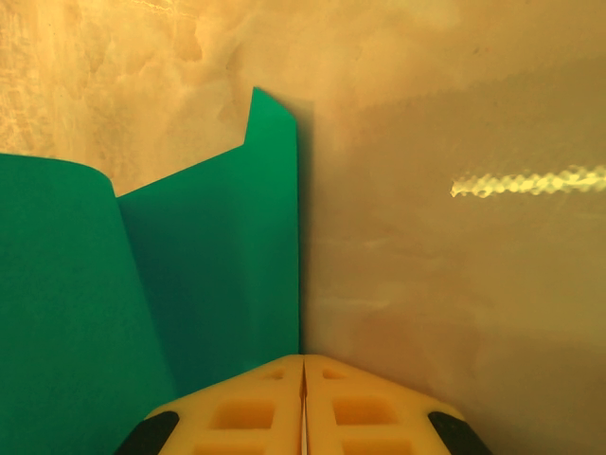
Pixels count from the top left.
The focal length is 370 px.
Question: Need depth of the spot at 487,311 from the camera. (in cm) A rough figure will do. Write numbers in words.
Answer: Six centimetres.

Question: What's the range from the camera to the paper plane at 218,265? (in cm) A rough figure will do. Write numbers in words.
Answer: Ten centimetres.

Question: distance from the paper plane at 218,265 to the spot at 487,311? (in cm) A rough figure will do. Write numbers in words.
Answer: Seven centimetres.

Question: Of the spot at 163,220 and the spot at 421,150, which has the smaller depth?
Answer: The spot at 421,150.

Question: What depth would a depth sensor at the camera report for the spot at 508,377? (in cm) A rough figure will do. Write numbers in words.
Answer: Six centimetres.

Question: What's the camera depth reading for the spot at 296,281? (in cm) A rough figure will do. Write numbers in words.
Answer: Nine centimetres.

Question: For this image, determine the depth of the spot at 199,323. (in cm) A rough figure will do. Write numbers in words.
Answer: Eleven centimetres.

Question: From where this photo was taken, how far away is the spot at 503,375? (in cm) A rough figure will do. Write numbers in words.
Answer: Six centimetres.

